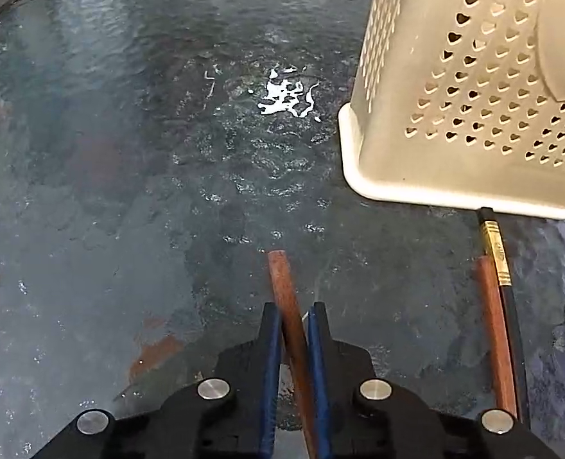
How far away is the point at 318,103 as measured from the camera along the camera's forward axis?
20.5 cm

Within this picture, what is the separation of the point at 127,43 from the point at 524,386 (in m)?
0.286

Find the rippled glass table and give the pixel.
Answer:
(72,165)

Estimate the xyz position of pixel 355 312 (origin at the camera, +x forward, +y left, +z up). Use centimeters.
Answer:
(14.1, -2.7, -3.1)

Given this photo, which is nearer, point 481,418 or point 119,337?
point 481,418

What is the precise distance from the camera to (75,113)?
0.602 ft

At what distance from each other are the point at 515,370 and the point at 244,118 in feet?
0.552

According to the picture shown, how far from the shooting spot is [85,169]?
16.4cm

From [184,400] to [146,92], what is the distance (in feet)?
0.562

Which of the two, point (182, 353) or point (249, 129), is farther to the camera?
point (249, 129)

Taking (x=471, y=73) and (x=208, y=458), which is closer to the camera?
(x=208, y=458)

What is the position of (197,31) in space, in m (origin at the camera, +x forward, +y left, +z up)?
(0.238, 0.059, 0.133)

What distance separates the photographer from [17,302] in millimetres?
126

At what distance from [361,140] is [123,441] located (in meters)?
0.141

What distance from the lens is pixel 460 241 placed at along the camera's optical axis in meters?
0.163

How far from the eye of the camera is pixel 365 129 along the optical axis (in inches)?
6.02

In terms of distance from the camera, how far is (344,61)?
232 mm

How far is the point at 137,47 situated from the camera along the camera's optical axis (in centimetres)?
22.2
